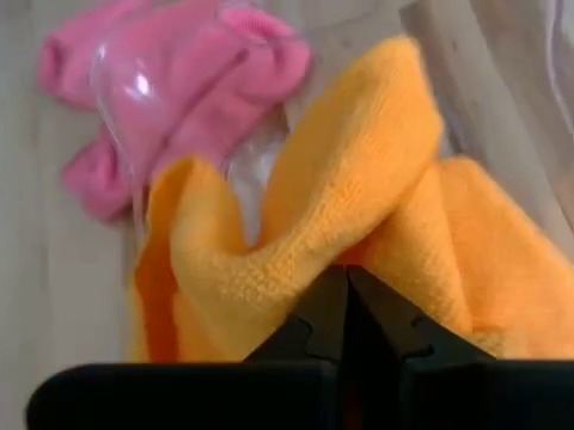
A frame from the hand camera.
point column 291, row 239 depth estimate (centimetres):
10.0
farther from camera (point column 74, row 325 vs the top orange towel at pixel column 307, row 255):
point column 74, row 325
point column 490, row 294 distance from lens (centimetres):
10.8
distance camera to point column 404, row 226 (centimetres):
10.5
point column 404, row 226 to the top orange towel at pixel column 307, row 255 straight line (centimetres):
2.9
